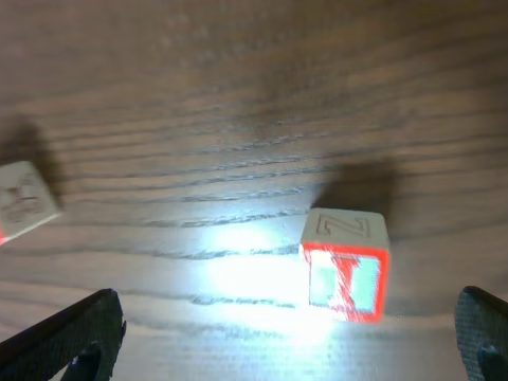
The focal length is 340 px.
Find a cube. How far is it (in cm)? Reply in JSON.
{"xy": [344, 248], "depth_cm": 11.2}
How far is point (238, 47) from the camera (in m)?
0.125
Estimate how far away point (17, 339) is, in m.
0.068
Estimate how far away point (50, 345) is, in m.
0.070
